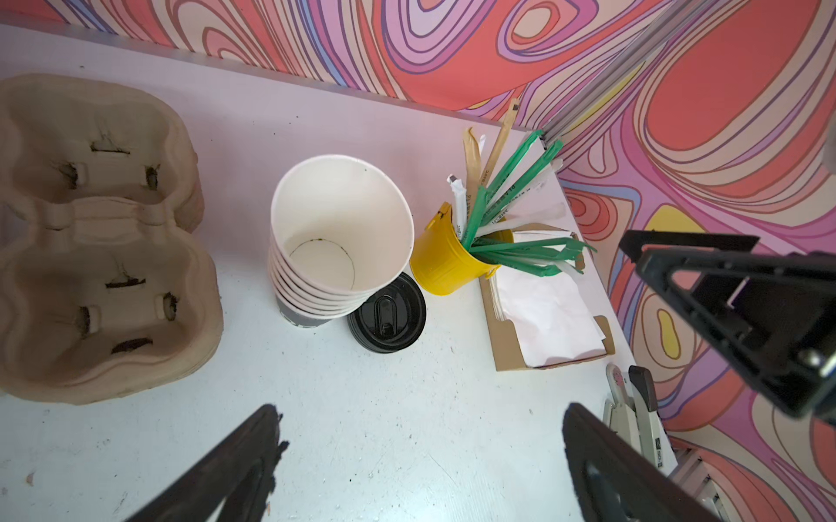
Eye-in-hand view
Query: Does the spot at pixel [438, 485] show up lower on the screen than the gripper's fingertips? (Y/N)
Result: Y
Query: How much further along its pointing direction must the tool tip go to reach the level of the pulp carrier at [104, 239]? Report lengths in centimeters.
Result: 12.0 cm
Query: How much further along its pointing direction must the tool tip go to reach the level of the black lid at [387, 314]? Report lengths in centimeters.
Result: 21.7 cm
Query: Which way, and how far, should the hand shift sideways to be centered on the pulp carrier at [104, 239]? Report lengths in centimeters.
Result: 21.5 cm to the left
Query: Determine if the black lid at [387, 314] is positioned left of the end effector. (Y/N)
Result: Y
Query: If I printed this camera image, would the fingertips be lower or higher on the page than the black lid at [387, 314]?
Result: lower
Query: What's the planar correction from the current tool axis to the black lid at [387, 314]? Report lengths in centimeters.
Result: 3.7 cm to the left, 12.4 cm down
